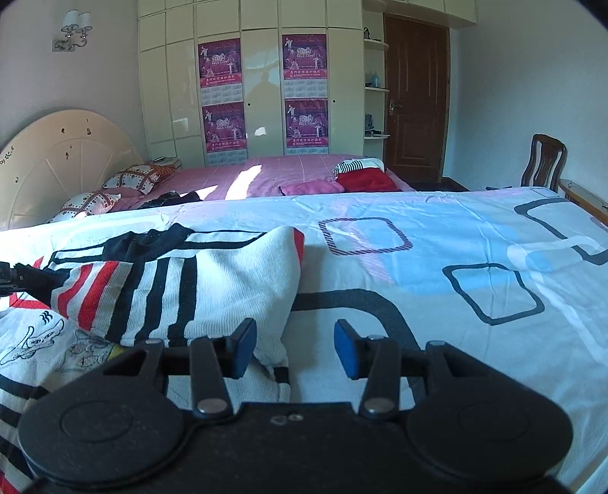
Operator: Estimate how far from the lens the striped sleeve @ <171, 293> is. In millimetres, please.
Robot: Roughly 266 millimetres from the viewpoint.
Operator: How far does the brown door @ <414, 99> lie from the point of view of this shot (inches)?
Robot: About 103.0 inches.
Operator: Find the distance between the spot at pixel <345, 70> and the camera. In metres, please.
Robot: That's 2.076 metres.
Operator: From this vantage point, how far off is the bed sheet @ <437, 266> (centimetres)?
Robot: Its depth is about 30.6 centimetres.
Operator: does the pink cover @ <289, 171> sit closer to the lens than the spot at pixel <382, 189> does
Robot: No
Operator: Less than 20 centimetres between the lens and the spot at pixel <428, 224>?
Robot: No
